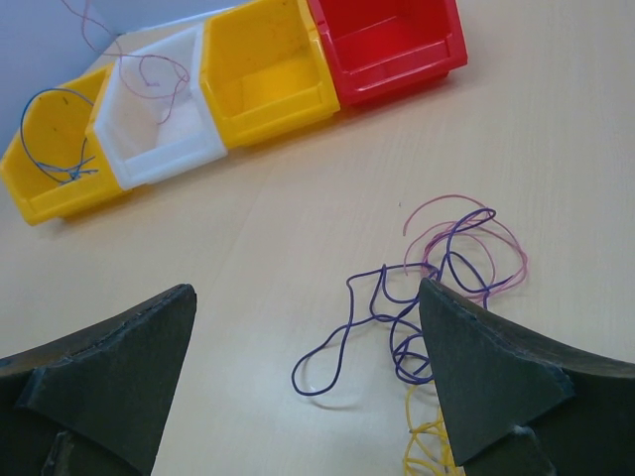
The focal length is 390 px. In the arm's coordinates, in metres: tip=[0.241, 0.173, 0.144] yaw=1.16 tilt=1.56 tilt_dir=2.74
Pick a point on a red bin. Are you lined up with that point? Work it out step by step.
Red bin: at (387, 47)
Where the gripper would land if lowered straight down: (377, 392)
Offset right in the image ~ 0.054 m
Offset up in the image ~ 0.372 m
Image right, in the arm's axes = (cos(yaw), sin(yaw)) = (cos(1.16), sin(1.16)) = (0.399, 0.917)
Image up, in the arm's axes = (-sin(yaw), cos(yaw)) = (-0.917, 0.399)
Move = offset right * image right + offset up * image up = 0.054 * (0.399, 0.917) + 0.372 * (-0.917, 0.399) = (-0.320, 0.198) m
New position = tip + move = (0.241, 0.173) + (-0.320, 0.198) = (-0.079, 0.371) m
Length of the move = sqrt((-0.320)**2 + 0.198**2) = 0.376 m
Lined up (within 0.02 m)? 0.376 >= 0.02, so no
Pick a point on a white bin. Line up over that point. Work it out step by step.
White bin: at (149, 161)
Where the gripper would land if lowered straight down: (377, 392)
Offset right in the image ~ -0.198 m
Offset up in the image ~ 0.232 m
Image right, in the arm's axes = (cos(yaw), sin(yaw)) = (cos(1.16), sin(1.16)) = (0.399, 0.917)
Image up, in the arm's axes = (-sin(yaw), cos(yaw)) = (-0.917, 0.399)
Move = offset right * image right + offset up * image up = -0.198 * (0.399, 0.917) + 0.232 * (-0.917, 0.399) = (-0.292, -0.089) m
New position = tip + move = (0.241, 0.173) + (-0.292, -0.089) = (-0.051, 0.084) m
Length of the move = sqrt((-0.292)**2 + (-0.089)**2) = 0.305 m
Lined up already (within 0.02 m)? 0.305 >= 0.02, so no
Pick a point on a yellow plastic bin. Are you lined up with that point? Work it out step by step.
Yellow plastic bin: at (265, 74)
Where the gripper would land if lowered straight down: (377, 392)
Offset right in the image ~ -0.098 m
Offset up in the image ~ 0.393 m
Image right, in the arm's axes = (cos(yaw), sin(yaw)) = (cos(1.16), sin(1.16)) = (0.399, 0.917)
Image up, in the arm's axes = (-sin(yaw), cos(yaw)) = (-0.917, 0.399)
Move = offset right * image right + offset up * image up = -0.098 * (0.399, 0.917) + 0.393 * (-0.917, 0.399) = (-0.399, 0.067) m
New position = tip + move = (0.241, 0.173) + (-0.399, 0.067) = (-0.158, 0.240) m
Length of the move = sqrt((-0.399)**2 + 0.067**2) = 0.405 m
Lined up (within 0.02 m)? 0.405 >= 0.02, so no
